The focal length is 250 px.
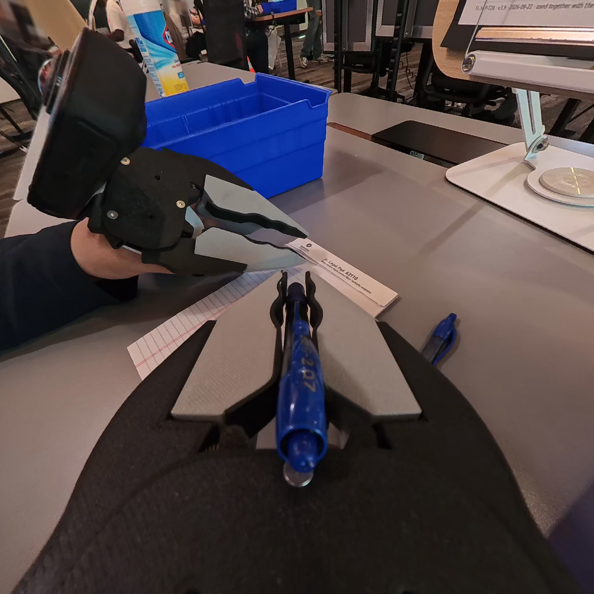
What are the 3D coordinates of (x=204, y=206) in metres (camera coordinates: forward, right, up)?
(0.211, -0.078, 0.077)

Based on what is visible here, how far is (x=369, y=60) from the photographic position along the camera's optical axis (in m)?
2.264

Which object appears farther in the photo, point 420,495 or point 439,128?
point 439,128

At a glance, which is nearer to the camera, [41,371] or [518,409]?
[518,409]

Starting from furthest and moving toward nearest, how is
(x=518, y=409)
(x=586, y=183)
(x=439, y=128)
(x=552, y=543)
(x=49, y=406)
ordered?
1. (x=439, y=128)
2. (x=586, y=183)
3. (x=49, y=406)
4. (x=518, y=409)
5. (x=552, y=543)

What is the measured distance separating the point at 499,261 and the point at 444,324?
104 millimetres

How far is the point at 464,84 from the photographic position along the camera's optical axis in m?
1.625

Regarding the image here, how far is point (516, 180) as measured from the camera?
1.011 ft

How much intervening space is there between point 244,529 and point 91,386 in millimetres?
227

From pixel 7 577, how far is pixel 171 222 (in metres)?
0.220

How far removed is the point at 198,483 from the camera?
4.8 centimetres

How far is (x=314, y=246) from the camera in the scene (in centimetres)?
27.7

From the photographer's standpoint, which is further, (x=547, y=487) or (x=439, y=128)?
(x=439, y=128)

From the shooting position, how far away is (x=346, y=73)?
2.791 meters

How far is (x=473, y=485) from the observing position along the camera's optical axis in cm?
5.1

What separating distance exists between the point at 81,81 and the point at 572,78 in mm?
295

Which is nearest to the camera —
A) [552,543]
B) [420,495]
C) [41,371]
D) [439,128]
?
[420,495]

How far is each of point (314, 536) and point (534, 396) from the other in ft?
0.633

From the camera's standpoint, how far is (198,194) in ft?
0.628

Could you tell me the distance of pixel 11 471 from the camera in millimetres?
169

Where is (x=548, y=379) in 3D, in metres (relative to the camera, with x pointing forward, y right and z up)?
(0.166, 0.167, -0.054)

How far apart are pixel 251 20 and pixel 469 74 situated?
4.442m

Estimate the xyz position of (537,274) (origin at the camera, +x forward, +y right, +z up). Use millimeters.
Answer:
(221, 212, 20)
